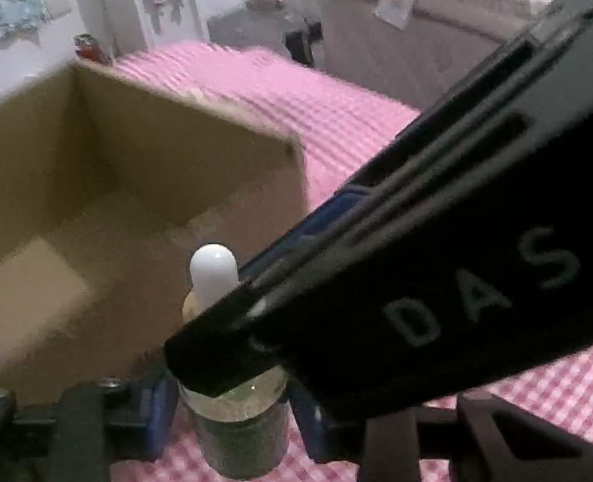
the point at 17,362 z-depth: 15.3 cm
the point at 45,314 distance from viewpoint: 31.2 cm
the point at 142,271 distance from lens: 17.7 cm
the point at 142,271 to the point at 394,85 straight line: 69.9 cm
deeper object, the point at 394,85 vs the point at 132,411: The point at 394,85
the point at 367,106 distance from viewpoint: 44.8 cm
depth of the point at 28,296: 32.5 cm
